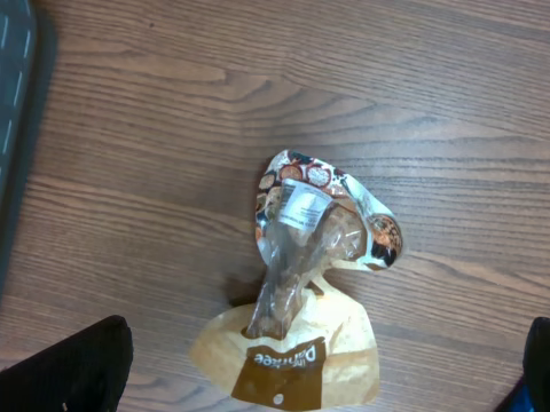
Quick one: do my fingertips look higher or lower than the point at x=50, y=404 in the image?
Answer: The fingertips are higher in the image.
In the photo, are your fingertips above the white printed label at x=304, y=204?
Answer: No.
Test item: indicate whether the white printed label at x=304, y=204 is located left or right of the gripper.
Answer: Looks like left.
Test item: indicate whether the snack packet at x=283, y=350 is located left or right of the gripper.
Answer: Looks like left.
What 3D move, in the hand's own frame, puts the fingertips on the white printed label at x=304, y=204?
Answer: The gripper should go 0.014 m left, 0.053 m down and 0.190 m forward.
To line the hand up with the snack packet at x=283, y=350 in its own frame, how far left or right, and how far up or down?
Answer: To line the gripper up with the snack packet at x=283, y=350 in its own frame, it should move 0.030 m left and 0.155 m down.
